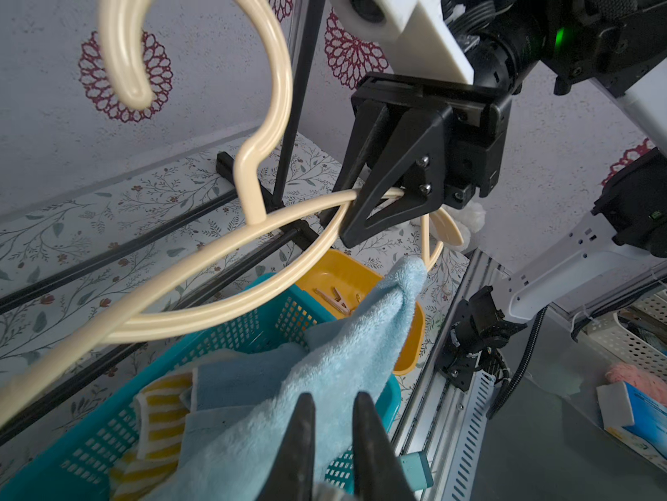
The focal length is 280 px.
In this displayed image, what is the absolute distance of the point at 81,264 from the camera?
0.459 meters

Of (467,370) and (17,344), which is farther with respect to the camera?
(467,370)

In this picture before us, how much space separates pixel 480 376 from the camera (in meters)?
0.552

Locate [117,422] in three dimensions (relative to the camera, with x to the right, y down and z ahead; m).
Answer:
(-0.227, 0.170, 0.301)

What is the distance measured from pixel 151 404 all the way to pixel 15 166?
498 mm

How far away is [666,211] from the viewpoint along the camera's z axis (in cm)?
27.8

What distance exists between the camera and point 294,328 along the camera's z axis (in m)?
0.459

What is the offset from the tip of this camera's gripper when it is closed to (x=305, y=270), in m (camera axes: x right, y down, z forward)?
(-0.016, -0.040, 0.049)

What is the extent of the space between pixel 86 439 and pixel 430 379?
1.616ft

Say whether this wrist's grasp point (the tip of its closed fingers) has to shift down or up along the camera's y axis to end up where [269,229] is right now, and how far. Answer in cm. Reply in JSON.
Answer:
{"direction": "up", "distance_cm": 5.8}

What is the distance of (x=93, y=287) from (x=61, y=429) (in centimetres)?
18.9

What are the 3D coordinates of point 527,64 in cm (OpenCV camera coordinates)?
(12.5, -11.2, 17.6)

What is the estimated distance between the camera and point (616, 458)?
533 millimetres

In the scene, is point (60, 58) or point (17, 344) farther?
point (60, 58)

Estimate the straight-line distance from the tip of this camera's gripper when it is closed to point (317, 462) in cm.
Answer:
13.4

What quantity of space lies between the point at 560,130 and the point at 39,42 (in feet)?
3.054

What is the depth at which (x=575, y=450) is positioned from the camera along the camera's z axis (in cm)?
52.0

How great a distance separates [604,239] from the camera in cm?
32.2

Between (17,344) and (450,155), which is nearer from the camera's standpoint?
(450,155)

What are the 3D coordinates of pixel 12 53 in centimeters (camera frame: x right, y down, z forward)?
(-46.1, -26.6, 40.6)

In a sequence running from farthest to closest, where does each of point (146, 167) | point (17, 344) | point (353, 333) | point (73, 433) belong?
point (146, 167) > point (17, 344) > point (73, 433) > point (353, 333)

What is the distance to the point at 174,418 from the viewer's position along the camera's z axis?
0.302 m

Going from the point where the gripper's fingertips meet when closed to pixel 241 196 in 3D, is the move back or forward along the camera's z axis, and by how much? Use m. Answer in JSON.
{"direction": "forward", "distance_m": 0.018}

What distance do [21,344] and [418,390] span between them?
1.967 feet

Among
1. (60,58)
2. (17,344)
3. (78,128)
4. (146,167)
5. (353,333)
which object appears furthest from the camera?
(146,167)

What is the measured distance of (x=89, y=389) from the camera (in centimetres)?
38.0

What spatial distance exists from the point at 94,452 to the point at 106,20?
0.381 metres
